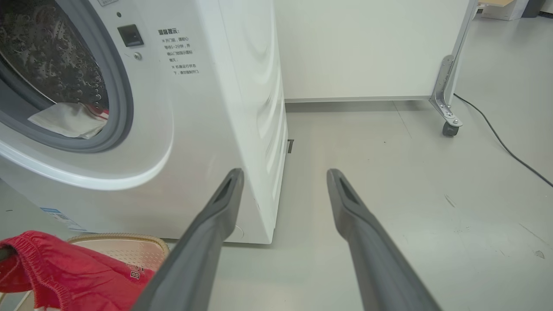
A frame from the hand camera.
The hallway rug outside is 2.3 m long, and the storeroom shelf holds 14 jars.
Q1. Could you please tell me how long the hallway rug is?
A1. The hallway rug is 2.3 m long.

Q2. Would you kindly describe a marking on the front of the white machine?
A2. Small lines of dark printed text.

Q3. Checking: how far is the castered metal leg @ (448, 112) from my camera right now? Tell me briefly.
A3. Somewhere near 30.6 inches.

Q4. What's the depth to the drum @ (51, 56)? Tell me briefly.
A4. 20.5 inches.

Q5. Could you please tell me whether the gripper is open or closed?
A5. It is open.

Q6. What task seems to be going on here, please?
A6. The robot seems to be doing laundry, moving items between a basket and a washing machine.

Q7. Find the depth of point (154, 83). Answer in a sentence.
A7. That's 10.7 inches.

